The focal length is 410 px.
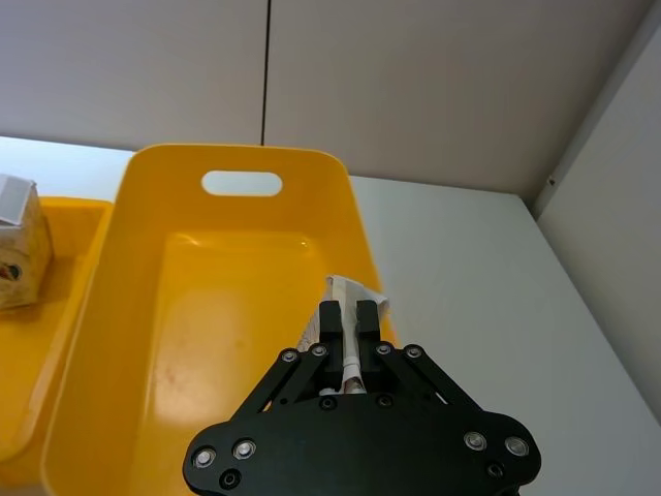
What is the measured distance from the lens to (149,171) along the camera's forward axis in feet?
1.136

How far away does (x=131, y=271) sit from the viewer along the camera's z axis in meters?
0.316

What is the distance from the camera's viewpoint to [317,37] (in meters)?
0.439

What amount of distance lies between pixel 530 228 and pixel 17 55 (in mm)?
650

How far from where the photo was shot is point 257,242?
1.391 ft

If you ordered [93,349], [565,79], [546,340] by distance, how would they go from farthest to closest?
[565,79], [546,340], [93,349]

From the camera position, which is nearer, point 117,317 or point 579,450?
point 117,317

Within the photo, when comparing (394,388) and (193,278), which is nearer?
(394,388)

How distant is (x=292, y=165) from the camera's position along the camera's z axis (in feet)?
1.228

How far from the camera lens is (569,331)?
1.406 ft

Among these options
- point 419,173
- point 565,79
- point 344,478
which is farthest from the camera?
point 419,173

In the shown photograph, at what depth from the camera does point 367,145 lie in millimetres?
535

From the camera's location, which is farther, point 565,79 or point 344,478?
point 565,79

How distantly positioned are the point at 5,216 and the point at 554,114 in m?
0.573

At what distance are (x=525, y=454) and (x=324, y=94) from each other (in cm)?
45.4

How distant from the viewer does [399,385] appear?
140 millimetres

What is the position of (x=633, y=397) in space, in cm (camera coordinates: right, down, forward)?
(28.6, 14.3, 38.2)

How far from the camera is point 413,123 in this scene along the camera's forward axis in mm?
513

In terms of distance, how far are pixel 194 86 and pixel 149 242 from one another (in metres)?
0.215

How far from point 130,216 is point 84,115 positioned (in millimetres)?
266

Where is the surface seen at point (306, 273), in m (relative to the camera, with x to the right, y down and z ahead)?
(-0.026, 0.026, 0.410)

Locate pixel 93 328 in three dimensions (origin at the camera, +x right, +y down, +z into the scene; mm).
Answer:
(-142, 48, 239)

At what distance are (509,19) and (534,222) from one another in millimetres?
255
